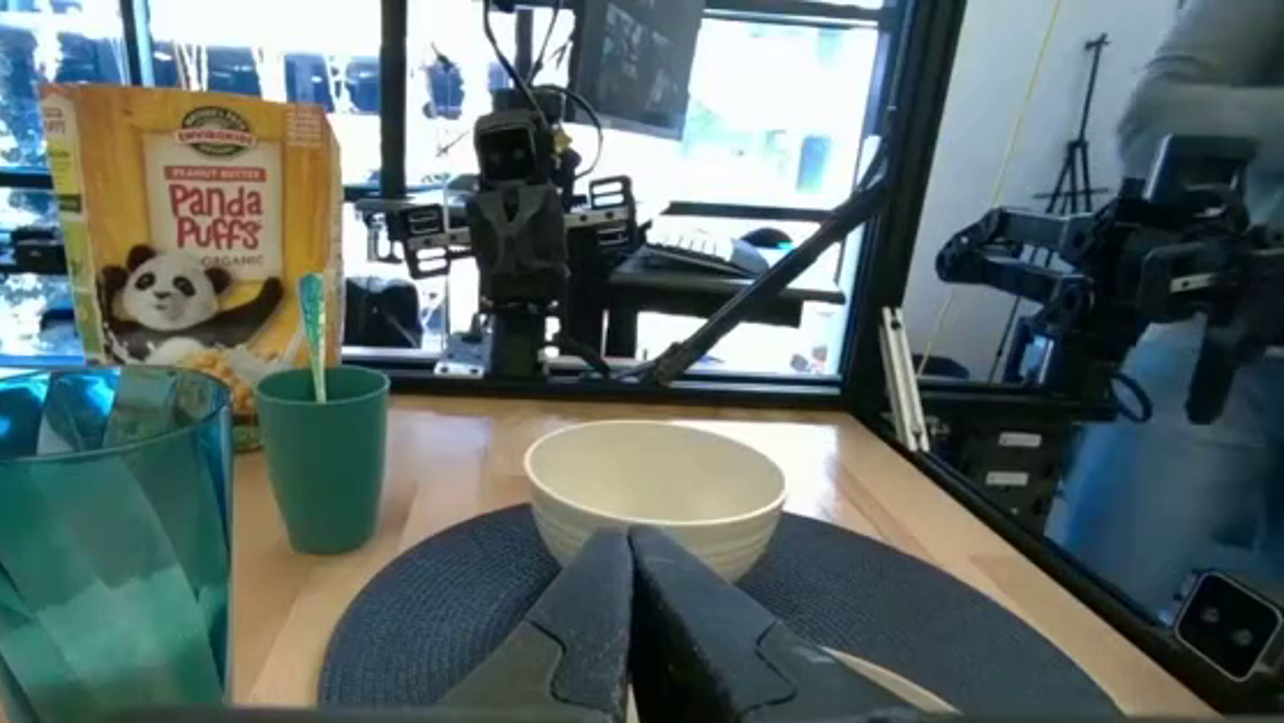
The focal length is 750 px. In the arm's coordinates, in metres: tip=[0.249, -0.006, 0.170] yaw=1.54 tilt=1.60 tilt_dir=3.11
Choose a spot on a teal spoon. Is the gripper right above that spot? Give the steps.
Teal spoon: pixel (312, 322)
Spot straight below the gripper: below the image
Offset right in the image ~ -0.162 m
Offset up in the image ~ 0.382 m
Image right, in the arm's axes = (cos(yaw), sin(yaw)) = (cos(1.54), sin(1.54)) = (0.031, 1.000)
Image up, in the arm's axes = (-sin(yaw), cos(yaw)) = (-1.000, 0.031)
Move = offset right * image right + offset up * image up = -0.162 * (0.031, 1.000) + 0.382 * (-1.000, 0.031) = (-0.387, -0.150) m
Goal = tip + move = (0.249, -0.006) + (-0.387, -0.150) = (-0.138, -0.156) m
Length of the move = sqrt((-0.387)**2 + (-0.150)**2) = 0.415 m
Lined up (within 0.02 m)? 0.415 >= 0.02, so no
